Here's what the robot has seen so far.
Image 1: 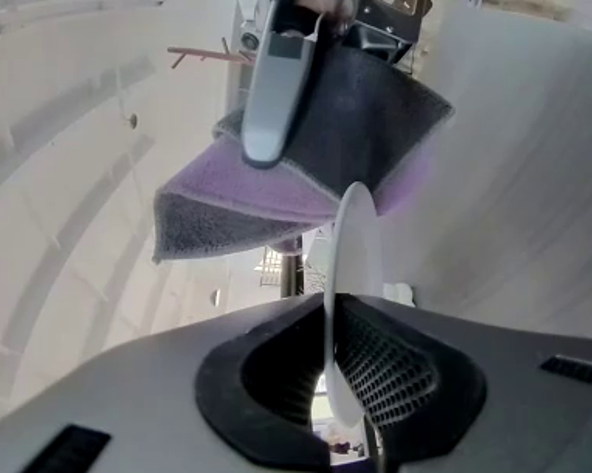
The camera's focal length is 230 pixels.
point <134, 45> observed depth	262 centimetres
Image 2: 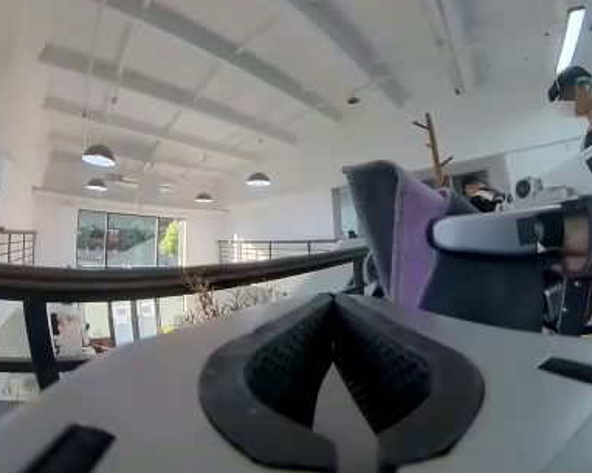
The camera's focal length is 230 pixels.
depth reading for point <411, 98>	368 centimetres
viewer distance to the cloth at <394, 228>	16 centimetres
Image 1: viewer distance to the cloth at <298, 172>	14 centimetres
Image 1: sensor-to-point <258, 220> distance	14 centimetres
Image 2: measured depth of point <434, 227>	15 centimetres
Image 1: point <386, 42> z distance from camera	12 centimetres
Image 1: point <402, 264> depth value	59 centimetres
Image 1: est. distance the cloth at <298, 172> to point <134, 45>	461 centimetres
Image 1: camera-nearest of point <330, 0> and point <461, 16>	point <330, 0>
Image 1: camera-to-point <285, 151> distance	13 centimetres
